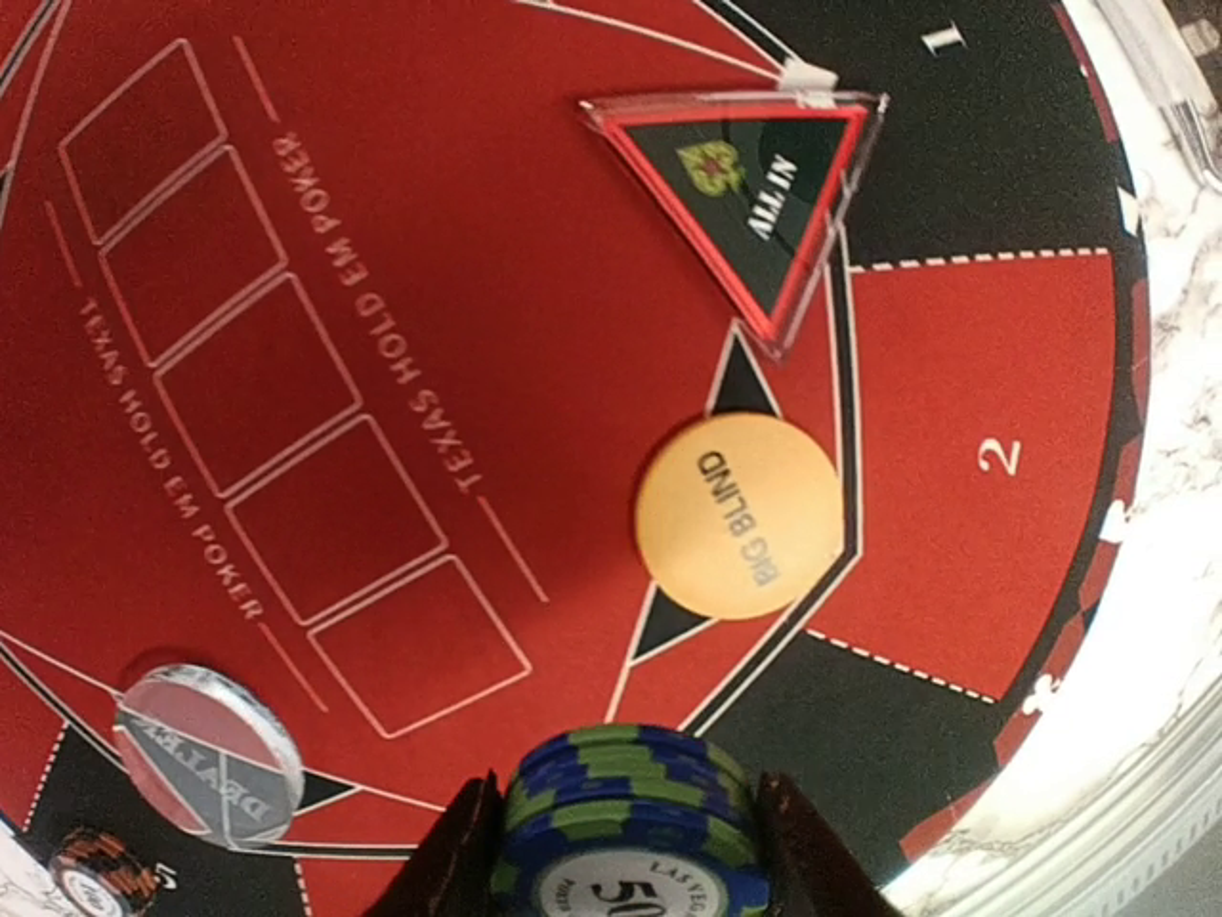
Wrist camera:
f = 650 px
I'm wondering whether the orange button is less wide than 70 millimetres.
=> Yes.
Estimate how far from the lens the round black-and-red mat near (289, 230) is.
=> 124 millimetres.
